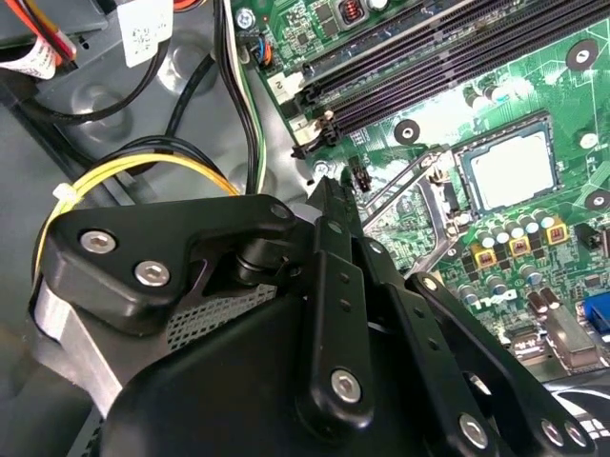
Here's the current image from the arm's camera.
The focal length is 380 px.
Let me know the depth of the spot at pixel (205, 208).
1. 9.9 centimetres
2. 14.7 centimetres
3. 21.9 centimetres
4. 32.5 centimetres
1
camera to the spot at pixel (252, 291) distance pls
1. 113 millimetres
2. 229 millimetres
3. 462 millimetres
1
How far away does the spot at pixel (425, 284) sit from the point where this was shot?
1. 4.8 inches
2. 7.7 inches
1
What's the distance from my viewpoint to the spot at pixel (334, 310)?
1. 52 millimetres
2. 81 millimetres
2
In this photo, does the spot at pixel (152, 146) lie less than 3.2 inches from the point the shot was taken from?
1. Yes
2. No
2
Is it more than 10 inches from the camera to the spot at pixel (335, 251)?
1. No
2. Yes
1
